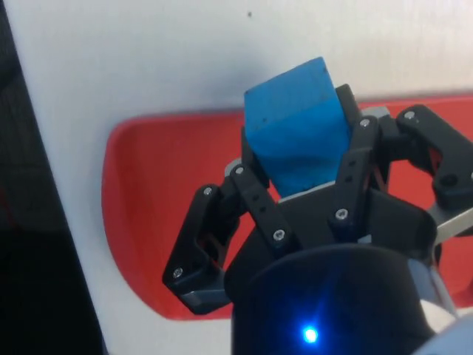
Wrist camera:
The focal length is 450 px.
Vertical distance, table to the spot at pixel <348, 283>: 24.4 cm
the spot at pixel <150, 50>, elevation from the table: 0.0 cm
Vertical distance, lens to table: 31.7 cm
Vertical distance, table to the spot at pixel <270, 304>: 24.3 cm
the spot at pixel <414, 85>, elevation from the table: 0.0 cm
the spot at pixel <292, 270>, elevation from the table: 23.5 cm
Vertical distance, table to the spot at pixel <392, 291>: 24.8 cm
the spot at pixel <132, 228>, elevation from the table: 2.7 cm
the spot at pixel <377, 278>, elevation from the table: 24.4 cm
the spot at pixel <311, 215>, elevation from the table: 20.1 cm
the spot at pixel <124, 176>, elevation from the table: 2.2 cm
